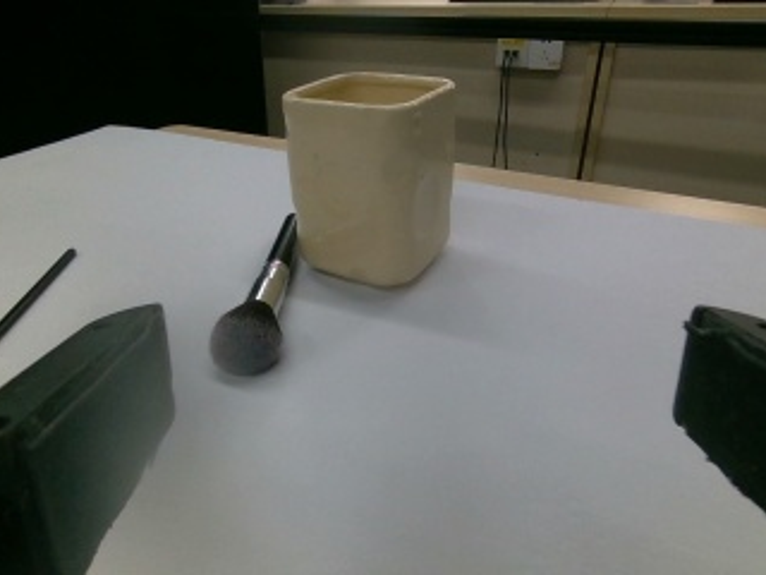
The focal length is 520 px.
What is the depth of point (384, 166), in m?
0.27
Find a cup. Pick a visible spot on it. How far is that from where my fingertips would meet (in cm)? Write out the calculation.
Where the fingertips would meet: pixel (415, 316), depth ≈ 11.2 cm
Cup: pixel (367, 118), depth ≈ 25.8 cm
Forward = object depth - fingertip depth = 25.8 - 11.2 = 14.6 cm
Right of the fingertips ≈ -1.2 cm
Down from the fingertips ≈ -9.0 cm
Straight-line distance = √(forward² + right² + down²) = √(14.6² + (-1.2)² + (-9.0)²) = 17.2 cm
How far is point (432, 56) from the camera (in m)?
1.49
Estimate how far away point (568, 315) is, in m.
0.29
